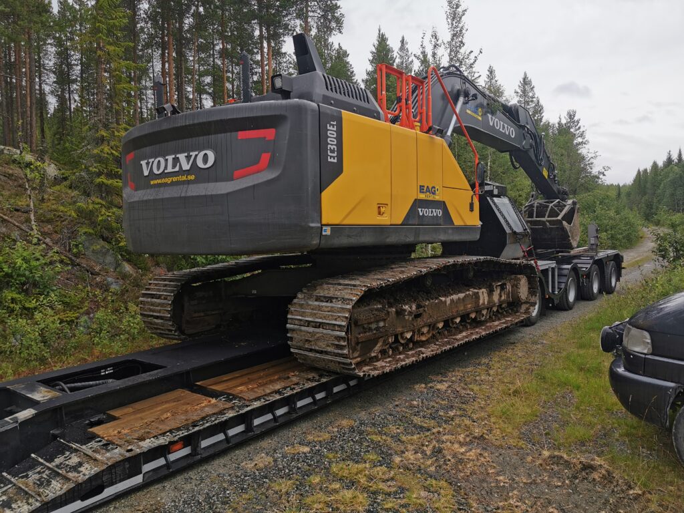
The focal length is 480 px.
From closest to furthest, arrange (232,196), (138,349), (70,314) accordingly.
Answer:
(232,196) → (138,349) → (70,314)

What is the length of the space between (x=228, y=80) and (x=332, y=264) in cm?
2289

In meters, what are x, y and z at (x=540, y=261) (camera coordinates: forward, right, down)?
(9.47, 3.93, 0.10)

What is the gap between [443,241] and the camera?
5809 millimetres

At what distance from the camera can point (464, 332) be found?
20.1ft

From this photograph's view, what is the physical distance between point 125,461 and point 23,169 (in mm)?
8430

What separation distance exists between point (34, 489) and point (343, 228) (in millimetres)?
2833

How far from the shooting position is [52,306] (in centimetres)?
791

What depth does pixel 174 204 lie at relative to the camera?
4227mm

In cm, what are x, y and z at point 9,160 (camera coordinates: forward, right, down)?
(1611, -1123, -324)

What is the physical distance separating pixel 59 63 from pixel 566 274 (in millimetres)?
34437

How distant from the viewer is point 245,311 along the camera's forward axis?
616cm

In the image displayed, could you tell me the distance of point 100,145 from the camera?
10.4 metres

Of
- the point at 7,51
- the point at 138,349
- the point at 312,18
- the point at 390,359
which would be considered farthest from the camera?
the point at 7,51

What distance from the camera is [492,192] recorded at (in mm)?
6977

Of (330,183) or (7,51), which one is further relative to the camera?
(7,51)

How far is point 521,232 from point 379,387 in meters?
4.45

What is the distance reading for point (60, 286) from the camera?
28.9 feet

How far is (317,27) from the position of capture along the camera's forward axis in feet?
80.6

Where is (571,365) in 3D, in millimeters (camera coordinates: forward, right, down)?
(5574, 2683, 1277)

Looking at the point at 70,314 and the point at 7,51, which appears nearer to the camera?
the point at 70,314

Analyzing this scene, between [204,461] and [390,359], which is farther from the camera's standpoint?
[390,359]

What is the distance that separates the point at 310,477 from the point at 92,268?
839 cm
